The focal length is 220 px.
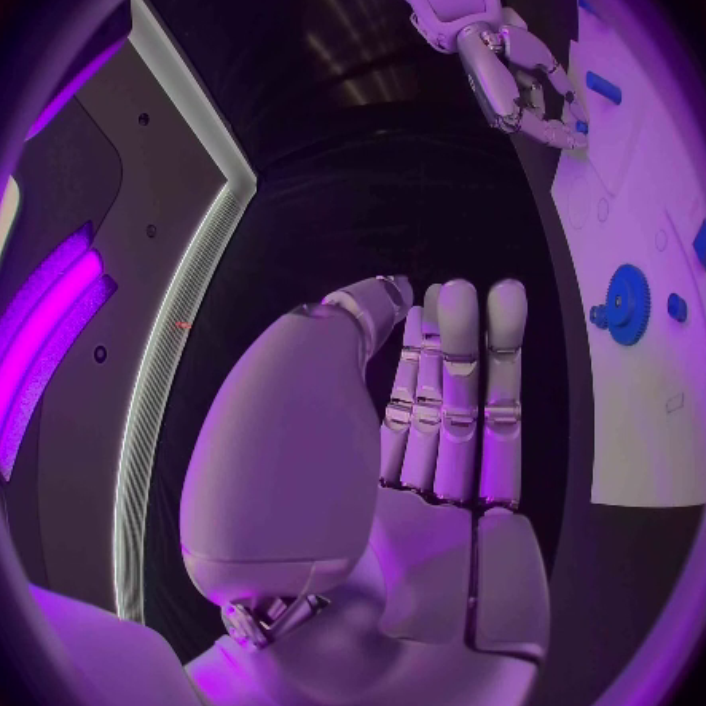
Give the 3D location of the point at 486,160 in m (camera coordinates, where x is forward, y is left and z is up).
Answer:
(0.723, -0.594, 0.700)

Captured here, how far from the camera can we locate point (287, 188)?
119.2 cm

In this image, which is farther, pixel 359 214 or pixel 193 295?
pixel 193 295

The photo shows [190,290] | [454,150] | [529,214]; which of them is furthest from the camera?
[190,290]

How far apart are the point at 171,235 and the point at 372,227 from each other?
133.9 centimetres

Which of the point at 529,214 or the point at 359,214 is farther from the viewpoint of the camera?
the point at 359,214

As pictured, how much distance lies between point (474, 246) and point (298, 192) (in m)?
0.984

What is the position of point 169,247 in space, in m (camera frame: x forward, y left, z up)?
(1.085, 1.216, 0.569)

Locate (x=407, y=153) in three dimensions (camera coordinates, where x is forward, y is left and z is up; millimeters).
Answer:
(893, -264, 793)

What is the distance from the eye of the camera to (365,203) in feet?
2.906

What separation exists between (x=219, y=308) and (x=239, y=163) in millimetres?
1010

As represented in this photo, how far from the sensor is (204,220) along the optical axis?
125.6 centimetres

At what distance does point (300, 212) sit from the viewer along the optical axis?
1051mm

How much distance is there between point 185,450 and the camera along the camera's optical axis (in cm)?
85.7

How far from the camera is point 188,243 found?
1.190m

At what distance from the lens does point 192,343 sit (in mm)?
1100

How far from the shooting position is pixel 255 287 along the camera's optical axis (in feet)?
3.292

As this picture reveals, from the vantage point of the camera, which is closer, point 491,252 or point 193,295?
point 491,252

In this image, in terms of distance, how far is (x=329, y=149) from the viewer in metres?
1.154

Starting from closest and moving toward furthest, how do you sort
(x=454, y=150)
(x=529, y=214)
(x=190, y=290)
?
(x=529, y=214), (x=454, y=150), (x=190, y=290)

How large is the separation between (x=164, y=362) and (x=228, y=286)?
0.550 meters

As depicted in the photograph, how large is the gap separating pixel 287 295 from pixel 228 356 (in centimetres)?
37.1

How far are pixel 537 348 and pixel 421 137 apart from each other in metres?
1.008
